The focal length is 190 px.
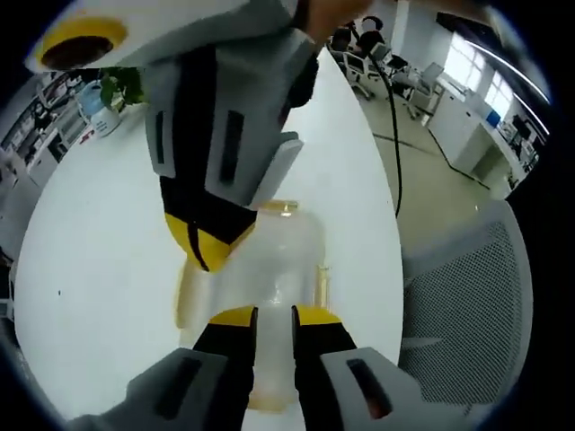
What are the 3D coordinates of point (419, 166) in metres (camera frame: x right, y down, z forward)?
(1.347, -0.502, 1.475)

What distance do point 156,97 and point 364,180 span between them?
29.4 centimetres

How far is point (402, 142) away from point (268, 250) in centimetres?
210.5

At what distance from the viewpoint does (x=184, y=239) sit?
10.4cm

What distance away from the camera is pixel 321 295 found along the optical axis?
198mm

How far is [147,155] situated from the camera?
313 millimetres

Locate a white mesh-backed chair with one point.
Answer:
(467, 305)

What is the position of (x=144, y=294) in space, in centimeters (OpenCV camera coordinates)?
(-17.9, 10.1, 18.3)

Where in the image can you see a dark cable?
(392, 108)

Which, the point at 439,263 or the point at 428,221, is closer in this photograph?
the point at 439,263

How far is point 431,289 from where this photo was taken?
177 mm

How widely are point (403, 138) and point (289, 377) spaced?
230.5cm

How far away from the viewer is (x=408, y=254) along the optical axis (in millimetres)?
221

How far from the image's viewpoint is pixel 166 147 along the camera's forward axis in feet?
0.260

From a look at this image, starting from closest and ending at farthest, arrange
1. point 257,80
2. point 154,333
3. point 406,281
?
point 257,80, point 154,333, point 406,281

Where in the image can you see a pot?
[105,121]

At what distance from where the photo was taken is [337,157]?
1.012 feet

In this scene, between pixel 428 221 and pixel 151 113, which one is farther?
pixel 428 221

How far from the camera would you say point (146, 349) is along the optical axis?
14.6cm

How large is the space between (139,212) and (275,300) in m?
0.249
